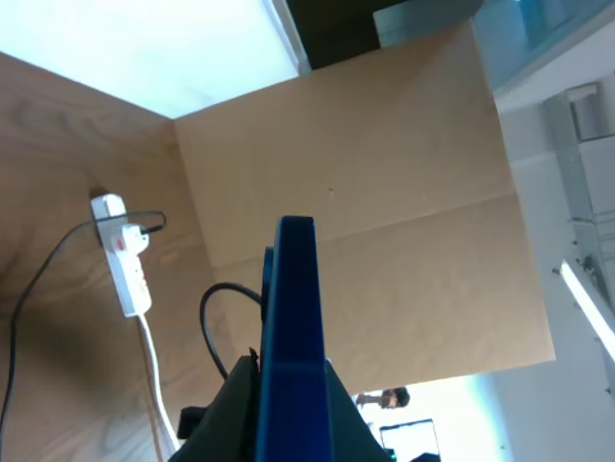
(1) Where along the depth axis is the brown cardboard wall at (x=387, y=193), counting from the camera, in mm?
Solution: About 1008 mm.
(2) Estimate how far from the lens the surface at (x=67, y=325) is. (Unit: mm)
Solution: About 550 mm.
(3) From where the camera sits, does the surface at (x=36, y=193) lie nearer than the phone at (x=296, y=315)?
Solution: No.
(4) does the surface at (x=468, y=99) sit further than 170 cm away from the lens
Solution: No.
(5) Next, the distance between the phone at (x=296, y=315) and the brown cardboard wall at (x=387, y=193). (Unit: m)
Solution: About 0.948 m.
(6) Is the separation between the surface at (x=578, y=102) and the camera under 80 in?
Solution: No.
